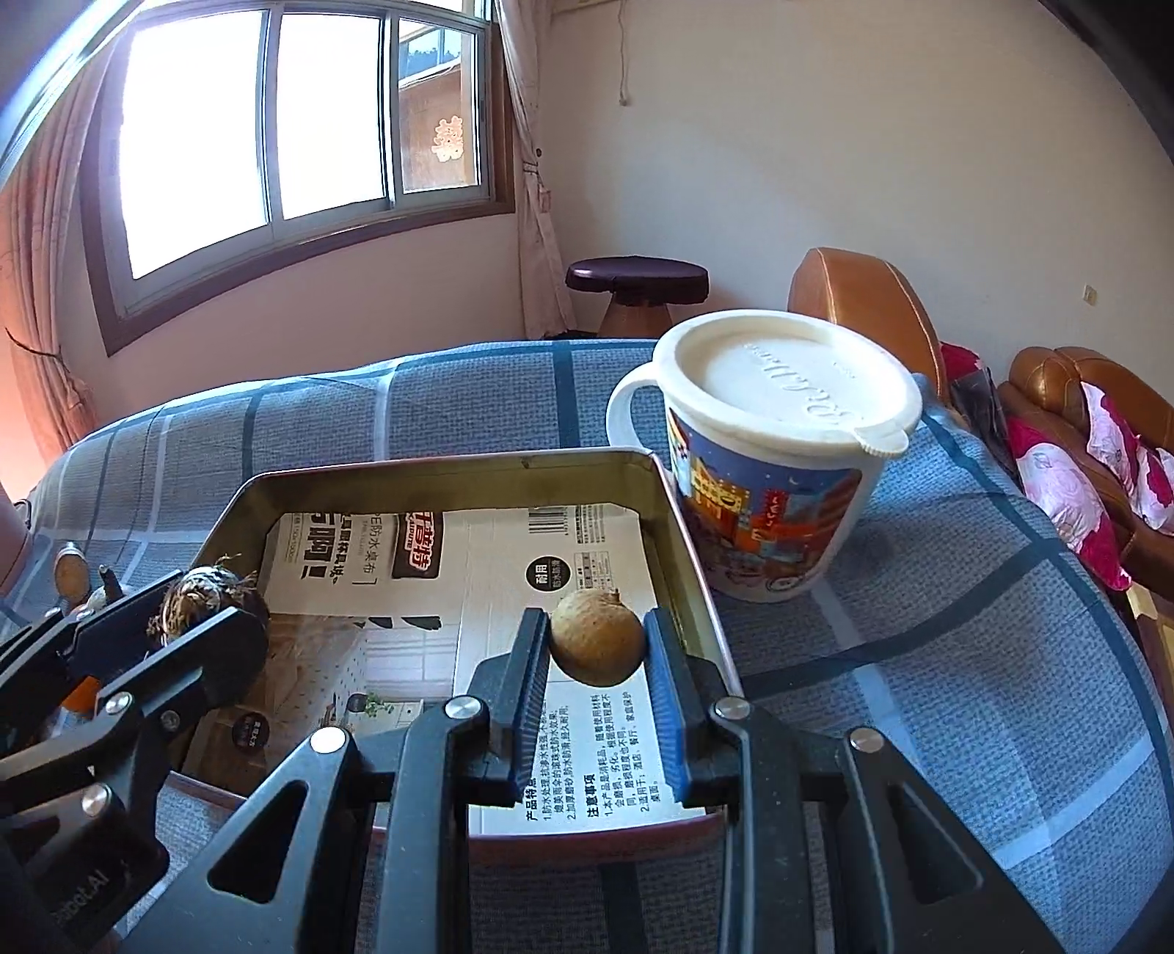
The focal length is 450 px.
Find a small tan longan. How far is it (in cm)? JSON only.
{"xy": [599, 637], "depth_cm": 10.8}
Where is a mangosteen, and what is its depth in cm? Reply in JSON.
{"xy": [210, 599], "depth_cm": 8.7}
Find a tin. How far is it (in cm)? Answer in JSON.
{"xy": [441, 470], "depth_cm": 19.1}
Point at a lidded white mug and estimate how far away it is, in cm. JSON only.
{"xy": [778, 456], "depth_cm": 12.1}
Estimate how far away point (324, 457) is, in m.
0.23
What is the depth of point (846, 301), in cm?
83.0
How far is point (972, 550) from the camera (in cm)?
14.1
